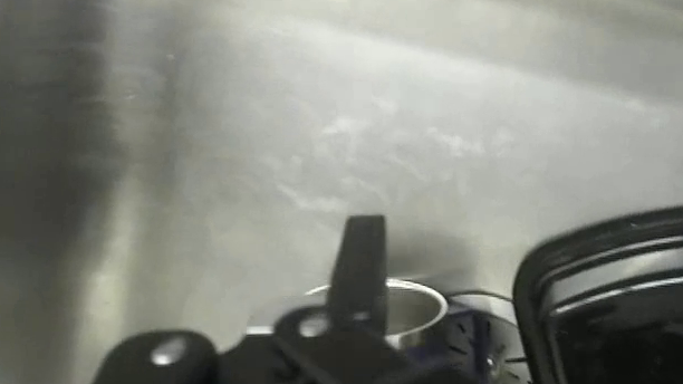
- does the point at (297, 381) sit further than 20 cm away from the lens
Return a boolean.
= false
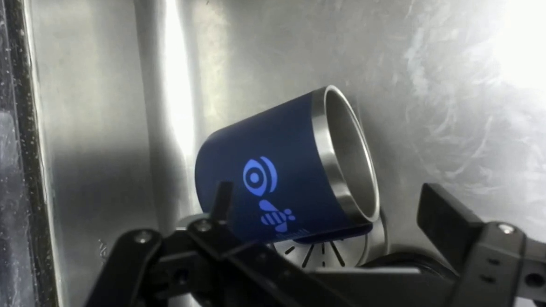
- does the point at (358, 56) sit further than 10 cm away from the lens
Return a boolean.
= true
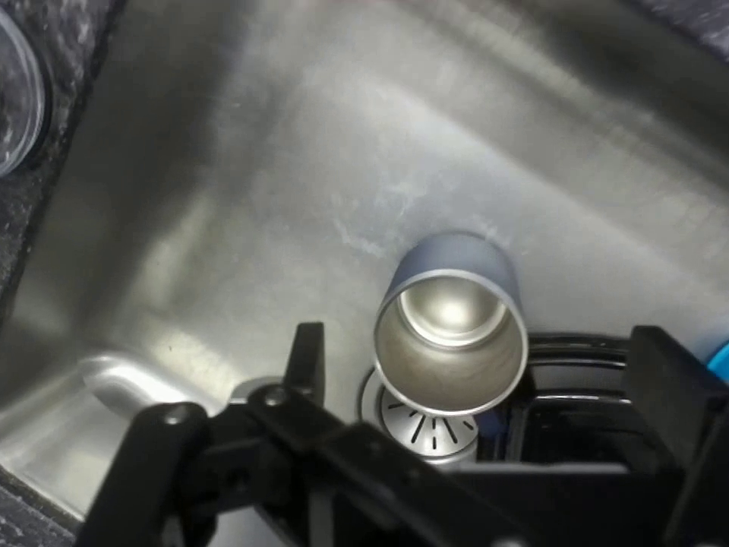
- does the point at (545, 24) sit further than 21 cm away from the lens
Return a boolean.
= true
